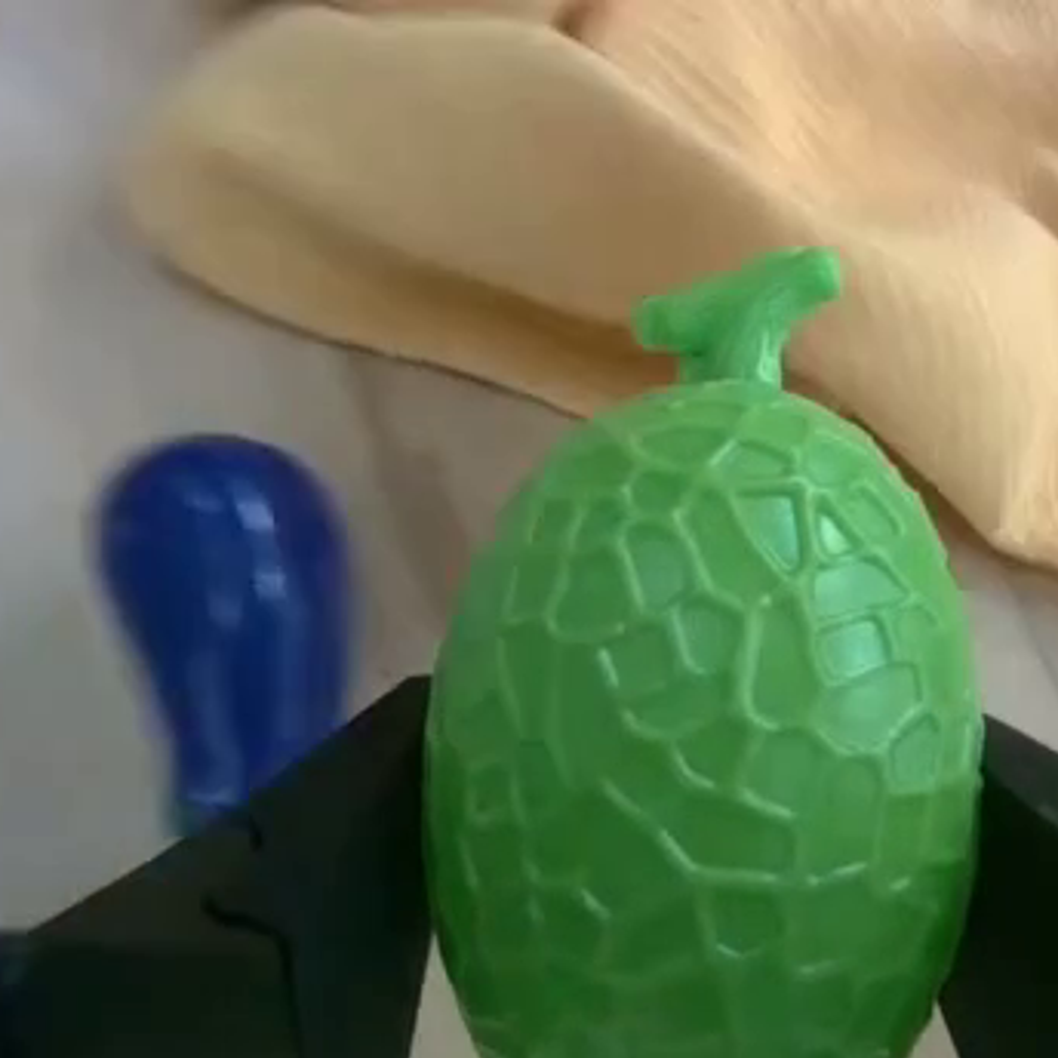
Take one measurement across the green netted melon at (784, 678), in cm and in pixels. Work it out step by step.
True size: about 4.5 cm
Endpoints: (435, 678), (973, 678)
Size in the image = 973 - 435 = 538 px
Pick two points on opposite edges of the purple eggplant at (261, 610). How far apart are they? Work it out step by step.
True size: about 3.1 cm
Endpoints: (136, 649), (347, 585)
Size in the image = sqrt((347 - 136)^2 + (649 - 585)^2) = 220 px
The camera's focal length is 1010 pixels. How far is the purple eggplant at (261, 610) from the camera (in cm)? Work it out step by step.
Distance from the camera = focal length * true size / size in the image = 1010 * 3.1 / 220 = 14.2 cm
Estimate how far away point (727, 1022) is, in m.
0.075
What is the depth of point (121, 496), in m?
0.144
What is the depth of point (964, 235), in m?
0.170
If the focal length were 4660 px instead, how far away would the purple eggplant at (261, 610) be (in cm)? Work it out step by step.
Distance from the camera = focal length * true size / size in the image = 4660 * 3.1 / 220 = 65.7 cm
